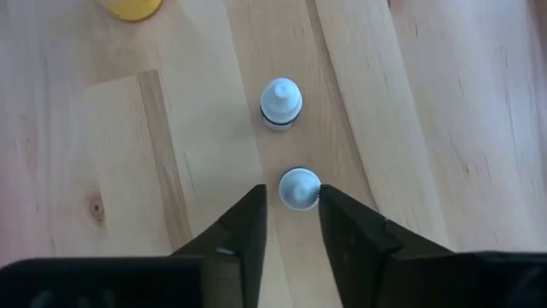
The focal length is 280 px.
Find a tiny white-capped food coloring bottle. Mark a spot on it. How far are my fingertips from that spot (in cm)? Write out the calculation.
Where the fingertips would meet: pixel (299, 202), depth ≈ 10.9 cm
Tiny white-capped food coloring bottle: pixel (298, 188), depth ≈ 12.0 cm
Ahead = object depth - fingertip depth = 12.0 - 10.9 = 1.1 cm
Right of the fingertips ≈ 0.1 cm
Down from the fingertips ≈ -0.4 cm
Distance = √(ahead² + right² + down²) = √(1.1² + 0.1² + (-0.4)²) = 1.2 cm
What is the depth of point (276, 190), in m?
0.152
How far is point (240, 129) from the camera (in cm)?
15.3
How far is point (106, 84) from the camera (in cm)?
15.5
